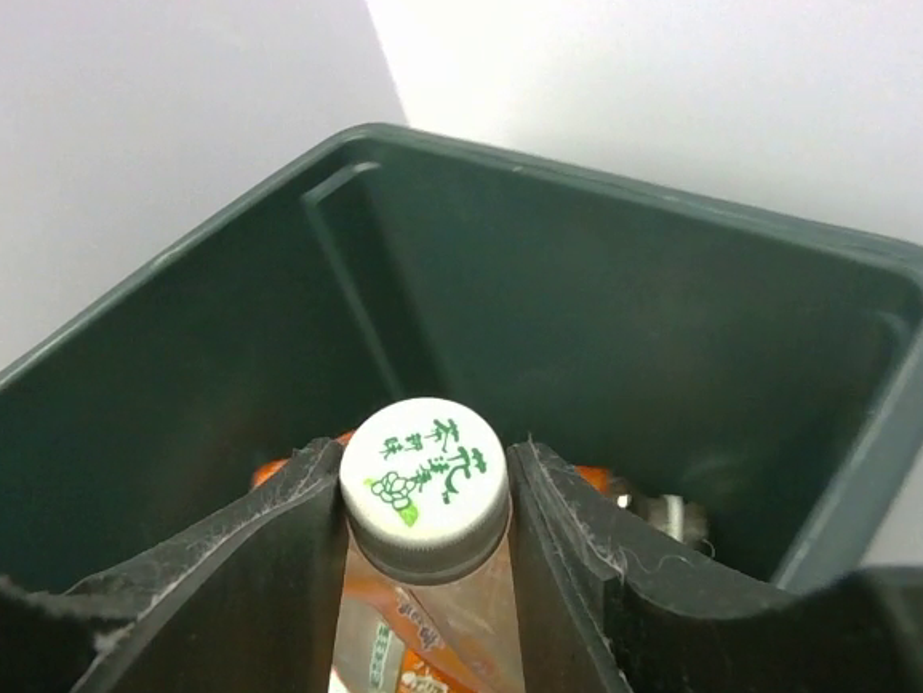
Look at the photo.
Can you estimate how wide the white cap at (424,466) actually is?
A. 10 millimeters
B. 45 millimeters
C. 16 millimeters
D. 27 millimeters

D. 27 millimeters

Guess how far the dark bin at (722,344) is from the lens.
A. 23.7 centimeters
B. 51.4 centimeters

A. 23.7 centimeters

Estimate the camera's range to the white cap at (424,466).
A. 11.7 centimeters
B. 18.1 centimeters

A. 11.7 centimeters

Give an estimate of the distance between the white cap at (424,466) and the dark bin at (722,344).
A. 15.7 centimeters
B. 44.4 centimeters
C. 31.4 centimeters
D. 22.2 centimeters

A. 15.7 centimeters

